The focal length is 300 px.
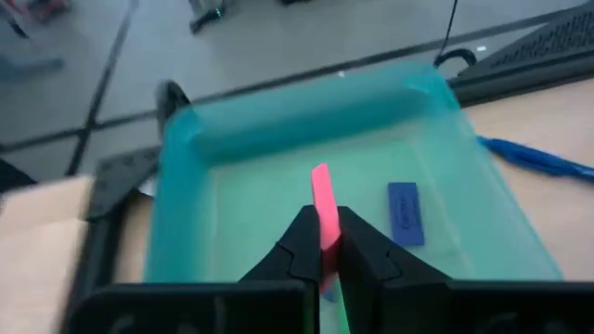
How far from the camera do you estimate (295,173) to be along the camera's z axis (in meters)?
0.24

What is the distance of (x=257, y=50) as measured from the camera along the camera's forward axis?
182.8 centimetres

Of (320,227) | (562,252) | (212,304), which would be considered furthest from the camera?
(562,252)

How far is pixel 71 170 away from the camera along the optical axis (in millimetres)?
1513

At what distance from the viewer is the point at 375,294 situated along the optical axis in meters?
0.06

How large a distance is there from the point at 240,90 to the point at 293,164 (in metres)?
1.49

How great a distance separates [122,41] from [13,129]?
2.986 ft

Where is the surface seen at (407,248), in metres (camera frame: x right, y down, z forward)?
(0.071, 0.052, 0.197)

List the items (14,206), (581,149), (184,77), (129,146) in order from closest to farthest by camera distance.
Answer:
(581,149) < (14,206) < (129,146) < (184,77)

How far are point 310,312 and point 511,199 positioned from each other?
8.59 inches

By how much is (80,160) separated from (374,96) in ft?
5.85

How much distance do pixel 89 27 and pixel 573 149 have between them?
310.8 centimetres

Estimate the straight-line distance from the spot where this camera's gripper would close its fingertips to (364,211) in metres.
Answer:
0.11

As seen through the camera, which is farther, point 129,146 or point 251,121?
point 129,146

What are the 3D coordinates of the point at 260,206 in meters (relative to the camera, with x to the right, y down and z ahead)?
(-0.030, 0.028, 0.233)

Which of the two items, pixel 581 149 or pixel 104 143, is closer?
pixel 581 149

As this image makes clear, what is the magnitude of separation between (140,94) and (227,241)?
1.87m

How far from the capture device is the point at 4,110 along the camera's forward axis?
1.93 metres

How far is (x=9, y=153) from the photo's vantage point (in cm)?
166.3

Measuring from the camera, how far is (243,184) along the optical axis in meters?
0.24

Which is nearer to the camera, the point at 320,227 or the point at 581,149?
the point at 320,227

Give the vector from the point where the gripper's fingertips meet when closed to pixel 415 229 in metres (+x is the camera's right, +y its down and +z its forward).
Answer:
(0.067, 0.021, 0.089)

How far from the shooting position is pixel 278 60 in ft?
5.71

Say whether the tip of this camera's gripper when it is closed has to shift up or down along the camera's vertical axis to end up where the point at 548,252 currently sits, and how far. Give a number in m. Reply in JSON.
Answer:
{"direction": "down", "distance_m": 0.031}

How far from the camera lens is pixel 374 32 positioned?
5.713ft

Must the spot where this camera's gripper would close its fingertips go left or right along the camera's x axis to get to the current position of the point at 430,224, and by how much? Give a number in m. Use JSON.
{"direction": "right", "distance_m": 0.079}

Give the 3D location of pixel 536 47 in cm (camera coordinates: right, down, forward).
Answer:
(22.3, -11.5, 27.9)
